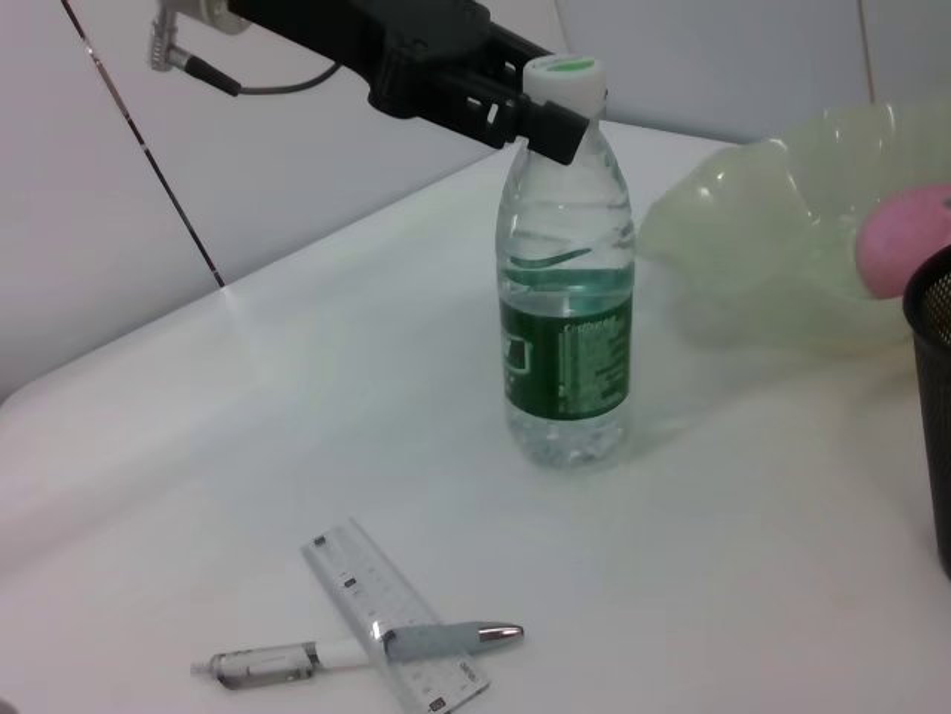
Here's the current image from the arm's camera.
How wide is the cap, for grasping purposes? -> ~1.3 inches
